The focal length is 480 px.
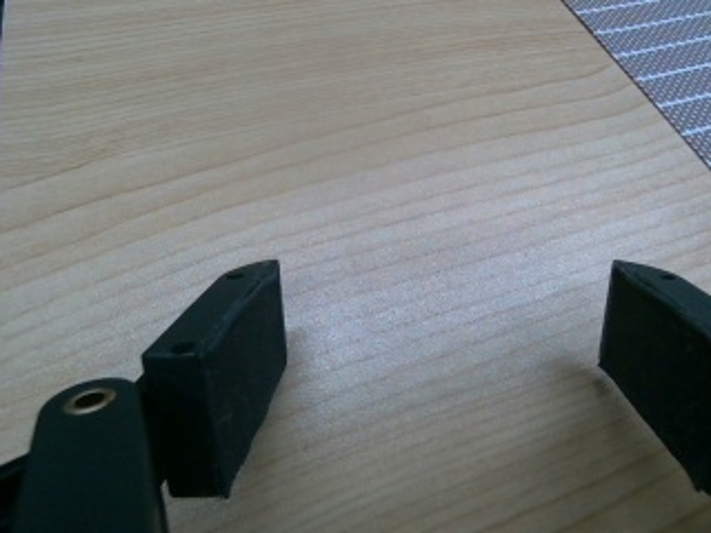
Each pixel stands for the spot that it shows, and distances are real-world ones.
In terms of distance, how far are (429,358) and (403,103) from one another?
0.082 m

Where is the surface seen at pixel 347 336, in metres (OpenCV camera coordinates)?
(-0.001, 0.016, 0.110)

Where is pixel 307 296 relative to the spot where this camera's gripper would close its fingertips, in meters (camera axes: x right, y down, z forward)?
(-0.031, -0.001, 0.004)

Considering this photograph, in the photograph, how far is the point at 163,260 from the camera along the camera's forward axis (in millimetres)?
122

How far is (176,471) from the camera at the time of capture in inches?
2.76

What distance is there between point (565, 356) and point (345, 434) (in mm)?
52

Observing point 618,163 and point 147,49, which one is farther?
point 147,49

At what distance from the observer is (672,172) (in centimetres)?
13.2

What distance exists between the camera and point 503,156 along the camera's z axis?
0.136 meters

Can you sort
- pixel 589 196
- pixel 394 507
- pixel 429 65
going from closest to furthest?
pixel 394 507 < pixel 589 196 < pixel 429 65

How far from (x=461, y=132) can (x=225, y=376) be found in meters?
0.103

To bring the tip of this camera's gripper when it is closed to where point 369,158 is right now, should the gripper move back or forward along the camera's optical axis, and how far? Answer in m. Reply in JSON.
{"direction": "forward", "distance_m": 0.025}

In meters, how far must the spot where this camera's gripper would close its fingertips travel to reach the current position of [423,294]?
0.005

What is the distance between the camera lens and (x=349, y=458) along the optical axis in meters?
0.097

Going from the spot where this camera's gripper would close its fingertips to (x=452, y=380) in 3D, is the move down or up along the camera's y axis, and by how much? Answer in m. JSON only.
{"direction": "down", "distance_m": 0.017}

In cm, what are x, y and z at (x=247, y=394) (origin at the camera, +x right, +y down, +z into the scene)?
(-1.7, 2.0, 7.8)

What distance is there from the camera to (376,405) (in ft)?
0.335

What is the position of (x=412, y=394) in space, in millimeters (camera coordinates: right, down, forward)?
(12, 27, 103)

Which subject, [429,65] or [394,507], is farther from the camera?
[429,65]

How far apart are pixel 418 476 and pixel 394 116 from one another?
0.100 meters

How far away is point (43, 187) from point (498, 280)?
0.396 ft

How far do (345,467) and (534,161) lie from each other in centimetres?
9.7

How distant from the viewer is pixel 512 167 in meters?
0.134

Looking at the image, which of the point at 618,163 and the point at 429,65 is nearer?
the point at 618,163

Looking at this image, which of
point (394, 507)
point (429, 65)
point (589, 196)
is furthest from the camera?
point (429, 65)

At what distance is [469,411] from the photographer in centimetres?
10.0

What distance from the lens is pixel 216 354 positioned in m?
0.068
